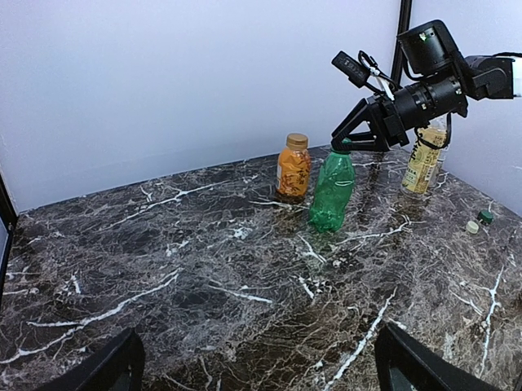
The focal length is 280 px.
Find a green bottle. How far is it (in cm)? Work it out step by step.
Position in the image: (332, 192)
Opposite edges: (314, 187), (350, 197)
Span in pixels = sqrt((350 - 314)**2 + (197 - 187)**2) = 37 px
True span ~ 5.9 cm
Distance from the camera = focal length * true span / span in pixels = 280 * 5.9 / 37 = 44.6 cm
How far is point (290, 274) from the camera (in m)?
0.377
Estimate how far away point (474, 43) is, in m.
0.588
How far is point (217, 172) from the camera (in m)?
0.622
